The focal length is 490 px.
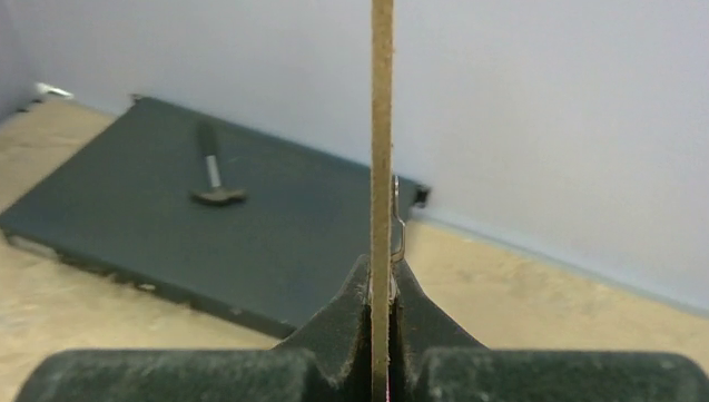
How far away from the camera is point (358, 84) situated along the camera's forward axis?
0.64 meters

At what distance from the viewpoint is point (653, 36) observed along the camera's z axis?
489 mm

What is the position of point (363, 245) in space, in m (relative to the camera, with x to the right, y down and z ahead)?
(0.012, 0.056, 0.607)

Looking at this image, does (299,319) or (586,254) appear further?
(586,254)

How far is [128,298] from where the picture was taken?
566 millimetres

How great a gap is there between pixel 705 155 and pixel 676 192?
0.196 ft

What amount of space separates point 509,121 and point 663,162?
19.4cm

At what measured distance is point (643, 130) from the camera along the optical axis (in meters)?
0.55

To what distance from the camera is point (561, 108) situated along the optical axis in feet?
1.87

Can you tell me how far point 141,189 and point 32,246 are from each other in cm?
13.3

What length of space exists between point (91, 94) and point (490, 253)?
0.68m

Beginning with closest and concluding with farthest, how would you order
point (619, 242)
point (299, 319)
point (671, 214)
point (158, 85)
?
point (299, 319) → point (671, 214) → point (619, 242) → point (158, 85)

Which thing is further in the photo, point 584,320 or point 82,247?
point 584,320

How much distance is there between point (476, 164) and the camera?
25.92 inches

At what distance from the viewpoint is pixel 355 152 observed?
715mm

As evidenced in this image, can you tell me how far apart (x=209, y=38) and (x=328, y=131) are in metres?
0.20

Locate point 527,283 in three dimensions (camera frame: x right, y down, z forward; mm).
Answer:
(240, 115, 654)

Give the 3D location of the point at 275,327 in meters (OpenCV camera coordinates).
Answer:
(-0.084, 0.137, 0.523)

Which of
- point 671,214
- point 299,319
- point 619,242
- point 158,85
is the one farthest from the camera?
point 158,85

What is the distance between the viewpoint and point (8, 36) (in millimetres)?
763

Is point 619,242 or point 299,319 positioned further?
point 619,242

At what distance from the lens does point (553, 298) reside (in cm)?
64.0

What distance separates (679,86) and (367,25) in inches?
14.21
